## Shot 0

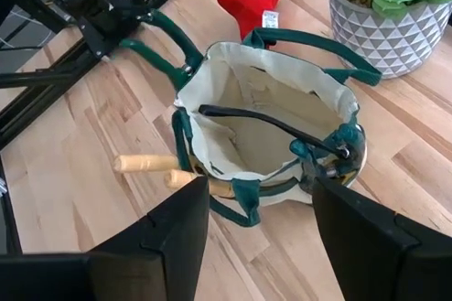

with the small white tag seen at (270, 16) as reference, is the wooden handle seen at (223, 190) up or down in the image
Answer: Down
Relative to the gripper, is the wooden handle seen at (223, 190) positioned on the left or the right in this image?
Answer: Left
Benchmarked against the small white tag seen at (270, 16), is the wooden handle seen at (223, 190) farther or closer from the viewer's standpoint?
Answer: Closer
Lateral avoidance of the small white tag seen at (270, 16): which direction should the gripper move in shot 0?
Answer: Left
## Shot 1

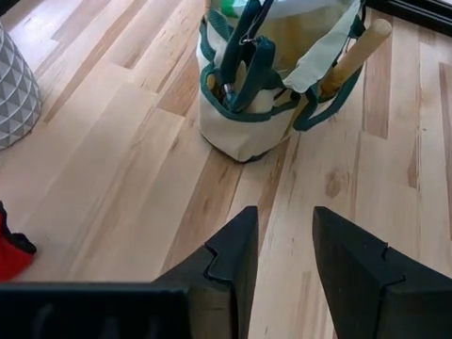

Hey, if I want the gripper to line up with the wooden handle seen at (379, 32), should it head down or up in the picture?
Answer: Up
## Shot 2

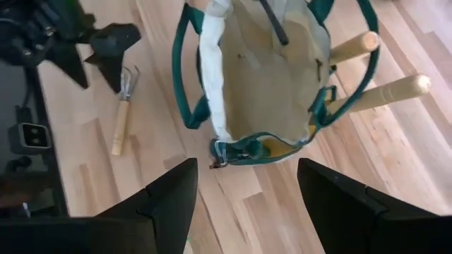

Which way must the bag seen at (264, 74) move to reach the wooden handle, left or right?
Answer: Left
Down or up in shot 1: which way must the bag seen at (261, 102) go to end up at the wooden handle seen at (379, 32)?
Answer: Up
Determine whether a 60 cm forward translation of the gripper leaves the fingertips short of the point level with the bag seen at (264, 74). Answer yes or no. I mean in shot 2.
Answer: No
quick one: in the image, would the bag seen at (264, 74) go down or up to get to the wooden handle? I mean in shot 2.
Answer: Down
